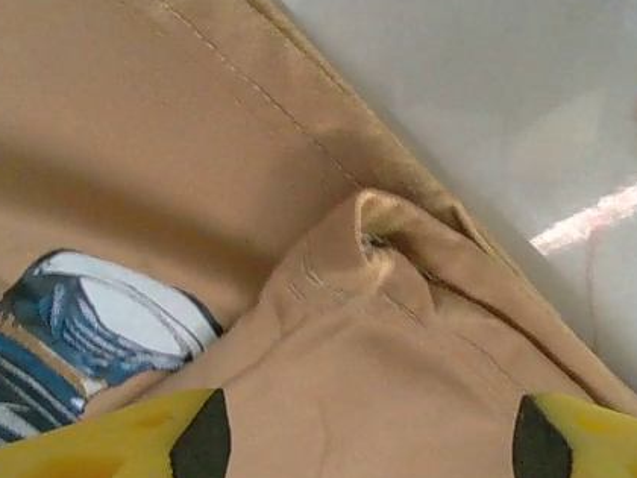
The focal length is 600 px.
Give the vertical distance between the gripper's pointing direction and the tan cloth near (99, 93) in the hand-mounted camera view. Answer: 3.8 cm up.
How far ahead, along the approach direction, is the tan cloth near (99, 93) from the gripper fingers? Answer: About 4.9 cm.
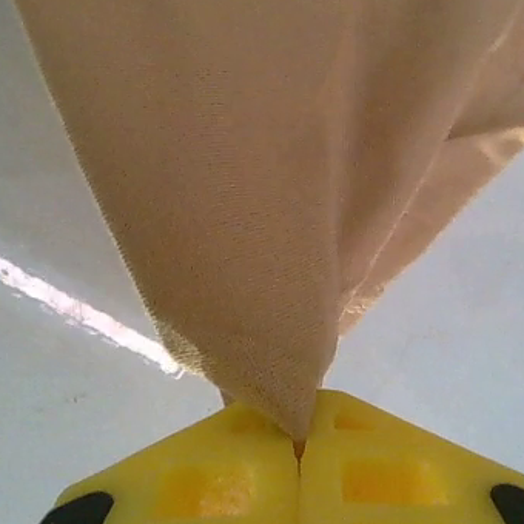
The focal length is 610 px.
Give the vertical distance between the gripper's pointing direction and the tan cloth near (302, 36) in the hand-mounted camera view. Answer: 4.7 cm up.
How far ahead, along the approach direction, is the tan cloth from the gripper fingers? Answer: About 6.0 cm.
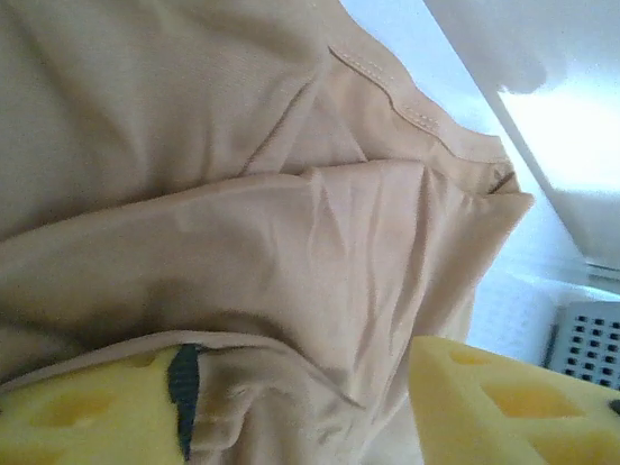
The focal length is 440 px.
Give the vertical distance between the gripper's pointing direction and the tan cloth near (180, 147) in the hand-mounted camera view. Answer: 3.9 cm up.
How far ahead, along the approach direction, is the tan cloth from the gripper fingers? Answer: About 2.2 cm.
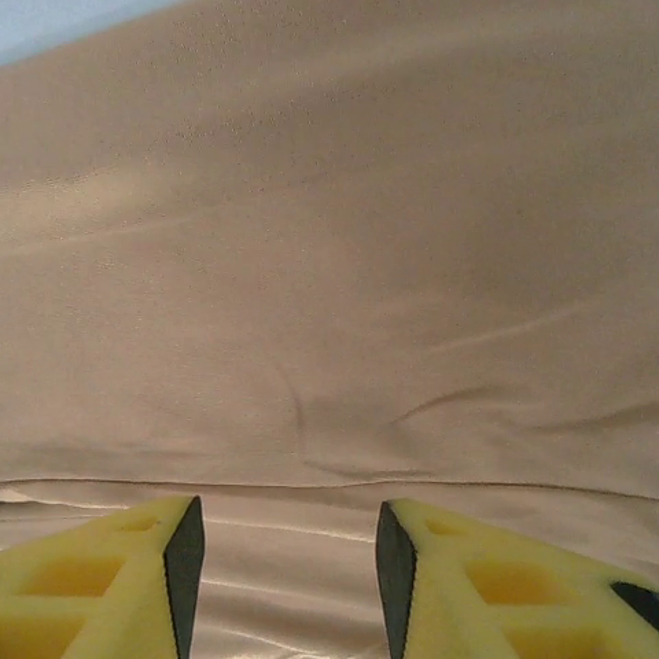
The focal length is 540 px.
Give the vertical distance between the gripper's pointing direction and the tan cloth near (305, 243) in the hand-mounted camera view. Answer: 3.3 cm up.
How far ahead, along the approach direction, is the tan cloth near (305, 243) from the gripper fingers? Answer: About 5.3 cm.
